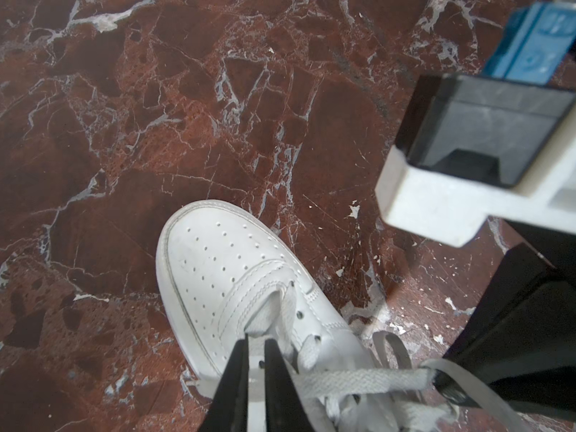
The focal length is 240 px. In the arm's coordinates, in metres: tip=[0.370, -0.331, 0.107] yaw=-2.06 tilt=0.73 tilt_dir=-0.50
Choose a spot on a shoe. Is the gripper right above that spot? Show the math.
Shoe: pixel (237, 287)
Going straight down, the gripper lands at: (252, 320)
Offset right in the image ≈ -0.009 m
Offset up in the image ≈ 0.023 m
Image right, in the arm's axes = (cos(yaw), sin(yaw)) = (cos(-2.06), sin(-2.06)) = (-0.470, -0.883)
Image up, in the arm's axes = (-sin(yaw), cos(yaw)) = (0.883, -0.470)
Move = offset right · image right + offset up · image up = -0.009 · (-0.470, -0.883) + 0.023 · (0.883, -0.470) = (0.025, -0.003) m
Goal = tip + move = (0.370, -0.331) + (0.025, -0.003) = (0.395, -0.334) m
Distance to move = √(0.025² + (-0.003)²) = 0.025 m
Lined up (within 0.02 m)? 0.025 ≥ 0.02, so no
